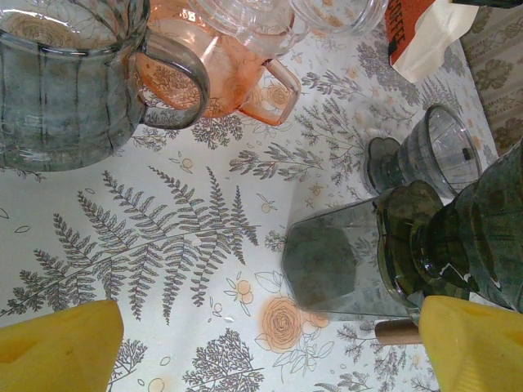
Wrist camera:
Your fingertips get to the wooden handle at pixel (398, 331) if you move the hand 11.1 centimetres right, 14.6 centimetres down and 12.1 centimetres forward.
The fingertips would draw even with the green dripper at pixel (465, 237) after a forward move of 6.5 centimetres.
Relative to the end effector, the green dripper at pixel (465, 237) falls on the right.
